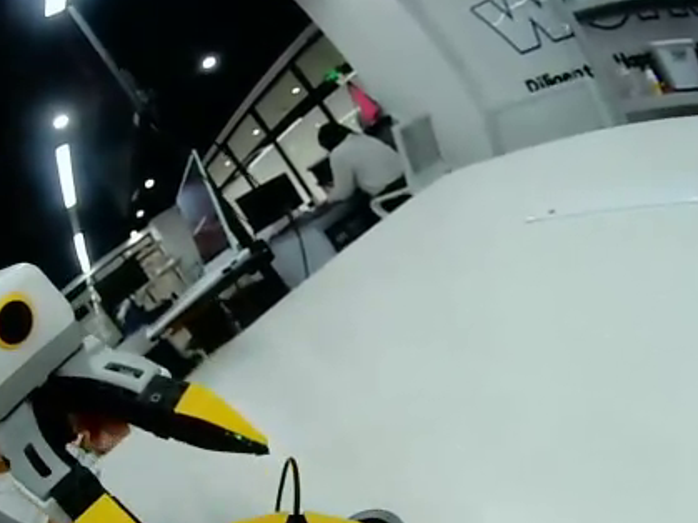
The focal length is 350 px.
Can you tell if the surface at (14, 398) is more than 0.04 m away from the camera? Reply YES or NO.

YES

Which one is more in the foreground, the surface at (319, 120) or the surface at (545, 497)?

the surface at (545, 497)

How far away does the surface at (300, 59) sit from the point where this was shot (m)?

3.229 m

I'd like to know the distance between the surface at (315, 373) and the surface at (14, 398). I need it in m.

0.264 m

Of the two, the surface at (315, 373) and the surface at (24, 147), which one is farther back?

the surface at (24, 147)

